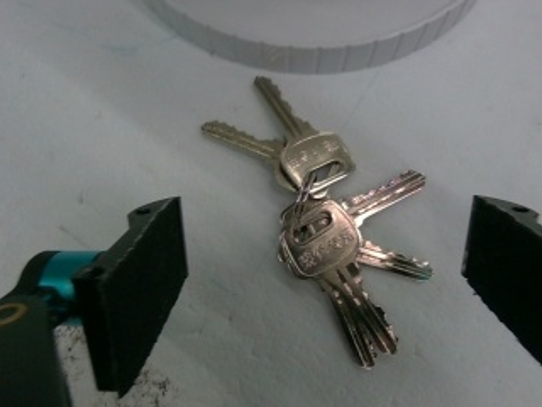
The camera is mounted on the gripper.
farther item, point (x=468, y=375) vs point (x=180, y=26): Point (x=180, y=26)
point (x=400, y=144) depth value: 13.5cm
depth to point (x=85, y=200): 13.2cm
point (x=195, y=143) vs point (x=154, y=241) farther: Point (x=195, y=143)
point (x=117, y=48) z-depth: 14.6cm
